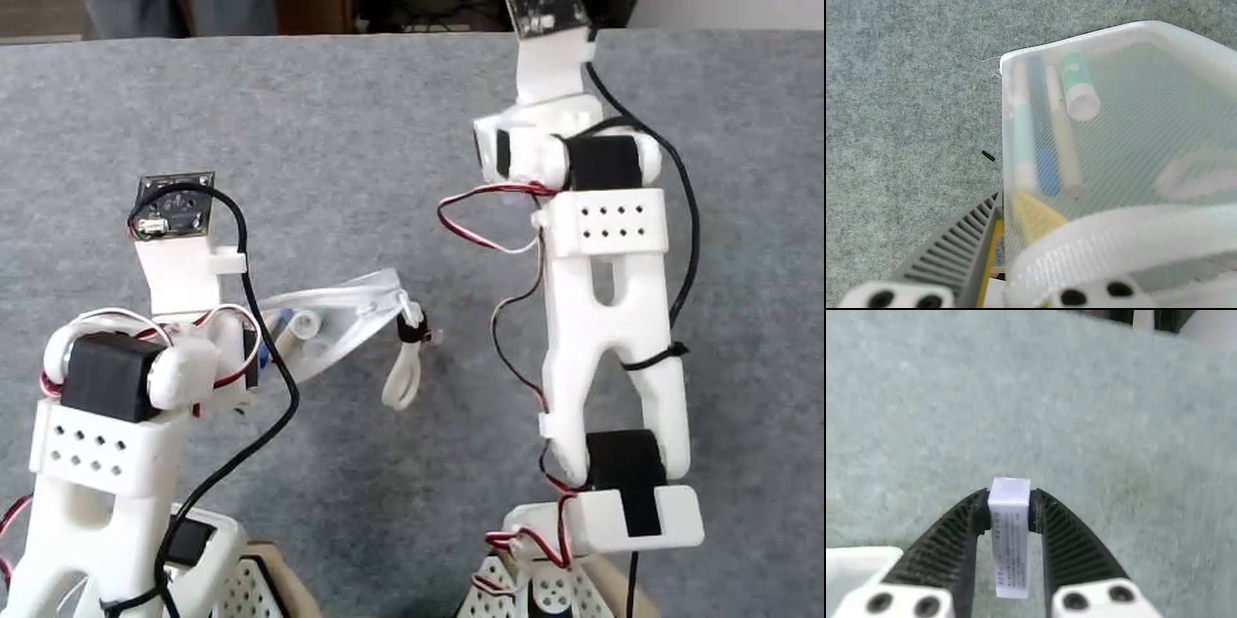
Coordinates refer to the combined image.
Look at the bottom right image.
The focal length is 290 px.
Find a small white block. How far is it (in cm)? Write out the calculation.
Location: (1011, 547)
Edges: (991, 537), (1028, 538)
Span in the image = √((1028 - 991)² + (538 - 537)²) = 37 px
Real span ≈ 1.7 cm
Distance = focal length × real span / span in the image = 290 × 1.7 / 37 = 13.3 cm
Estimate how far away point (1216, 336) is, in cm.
79.7
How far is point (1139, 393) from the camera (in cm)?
32.5
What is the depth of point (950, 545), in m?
0.10
